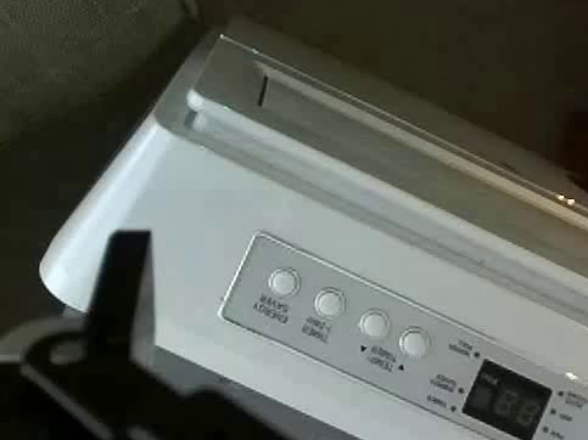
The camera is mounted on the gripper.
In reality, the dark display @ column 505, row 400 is 3.9 centimetres wide.
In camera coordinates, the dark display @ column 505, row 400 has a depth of 45.5 centimetres.
